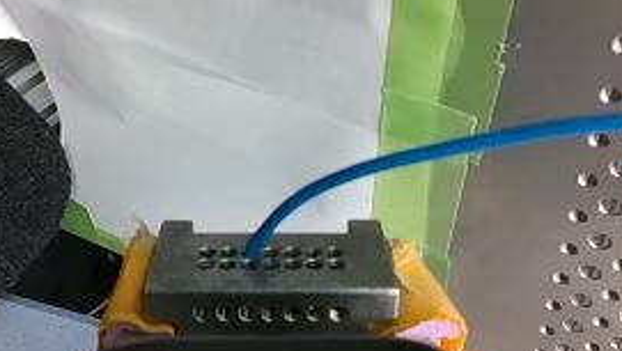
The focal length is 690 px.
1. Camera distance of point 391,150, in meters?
Somewhere near 0.31 meters.
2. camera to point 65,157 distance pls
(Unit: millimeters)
It's roughly 491 millimeters from the lens.
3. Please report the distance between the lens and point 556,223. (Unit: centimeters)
The depth is 29 centimeters.
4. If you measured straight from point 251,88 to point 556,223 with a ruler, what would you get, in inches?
That's roughly 6 inches.
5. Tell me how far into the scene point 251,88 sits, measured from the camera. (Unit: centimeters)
Close to 33 centimeters.
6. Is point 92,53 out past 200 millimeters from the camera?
Yes
